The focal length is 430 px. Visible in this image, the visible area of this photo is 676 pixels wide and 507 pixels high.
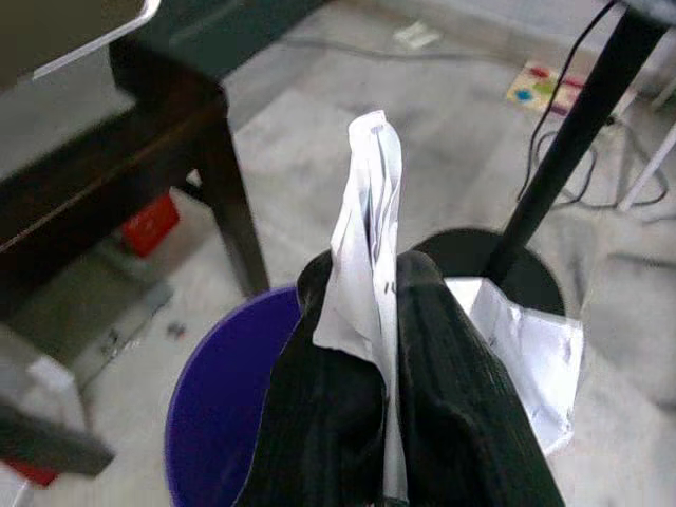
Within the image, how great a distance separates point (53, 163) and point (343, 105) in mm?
785

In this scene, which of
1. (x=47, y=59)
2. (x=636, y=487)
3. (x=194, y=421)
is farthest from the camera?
(x=636, y=487)

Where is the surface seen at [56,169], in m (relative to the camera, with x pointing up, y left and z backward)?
(0.067, 0.241, -0.363)

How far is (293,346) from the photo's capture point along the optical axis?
0.212ft

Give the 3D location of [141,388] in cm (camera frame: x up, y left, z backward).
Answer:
(-22.9, 32.3, -69.5)

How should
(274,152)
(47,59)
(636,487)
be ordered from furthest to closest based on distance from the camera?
(274,152)
(636,487)
(47,59)

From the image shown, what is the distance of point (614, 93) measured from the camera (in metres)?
0.420

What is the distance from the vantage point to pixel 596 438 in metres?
0.677

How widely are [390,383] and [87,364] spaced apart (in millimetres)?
784

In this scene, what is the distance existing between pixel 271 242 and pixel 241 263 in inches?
6.97

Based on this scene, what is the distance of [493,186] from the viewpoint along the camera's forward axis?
0.923 meters

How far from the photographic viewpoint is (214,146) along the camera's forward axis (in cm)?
45.9

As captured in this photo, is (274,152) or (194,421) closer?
(194,421)

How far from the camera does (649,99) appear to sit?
42.71 inches

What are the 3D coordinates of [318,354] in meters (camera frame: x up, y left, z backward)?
(-0.015, 0.003, -0.062)

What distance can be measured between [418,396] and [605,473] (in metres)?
0.784

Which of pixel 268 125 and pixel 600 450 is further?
pixel 268 125

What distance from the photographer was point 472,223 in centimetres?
87.1

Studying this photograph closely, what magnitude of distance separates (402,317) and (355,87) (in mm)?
1106

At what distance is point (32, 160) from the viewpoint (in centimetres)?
36.5

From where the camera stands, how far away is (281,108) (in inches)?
41.25

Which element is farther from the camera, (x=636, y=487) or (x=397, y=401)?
(x=636, y=487)

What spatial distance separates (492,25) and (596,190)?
0.538 meters
